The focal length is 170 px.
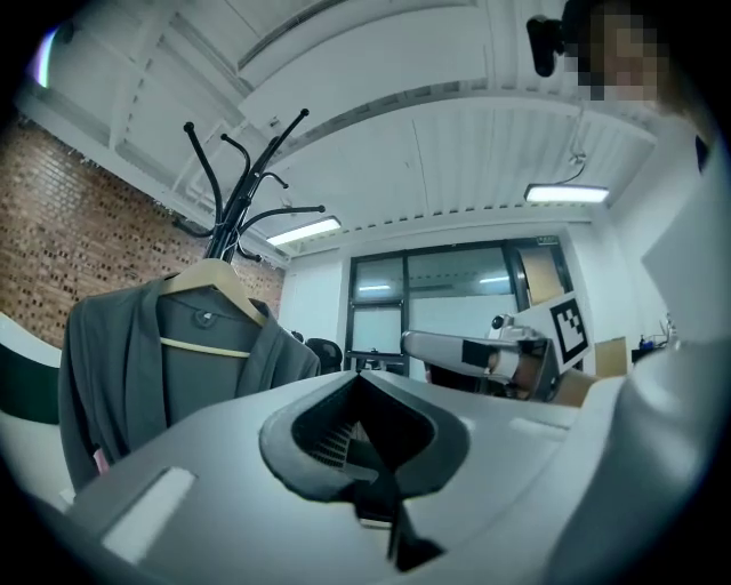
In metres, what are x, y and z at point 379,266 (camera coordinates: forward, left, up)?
(3.009, -0.335, 0.405)

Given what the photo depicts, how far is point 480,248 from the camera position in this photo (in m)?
2.375

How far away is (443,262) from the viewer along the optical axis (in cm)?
257.8

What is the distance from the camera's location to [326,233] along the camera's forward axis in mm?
2913

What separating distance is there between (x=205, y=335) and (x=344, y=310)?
8.409 feet

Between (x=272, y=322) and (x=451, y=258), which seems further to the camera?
(x=451, y=258)

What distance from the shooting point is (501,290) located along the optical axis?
2.099m

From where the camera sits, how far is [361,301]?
2.816 m

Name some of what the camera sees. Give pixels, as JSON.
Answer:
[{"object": "cardigan", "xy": [159, 367]}]

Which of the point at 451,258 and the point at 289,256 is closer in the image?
the point at 451,258

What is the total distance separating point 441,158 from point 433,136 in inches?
10.59

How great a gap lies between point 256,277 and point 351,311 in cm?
176.3

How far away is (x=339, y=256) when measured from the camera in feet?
9.607

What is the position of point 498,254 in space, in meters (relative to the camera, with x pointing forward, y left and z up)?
(2.258, -2.153, 0.556)

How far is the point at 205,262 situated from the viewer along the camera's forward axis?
0.226 metres

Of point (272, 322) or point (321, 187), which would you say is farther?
point (321, 187)

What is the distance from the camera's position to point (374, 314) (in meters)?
2.714

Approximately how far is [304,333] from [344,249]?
62.30 inches
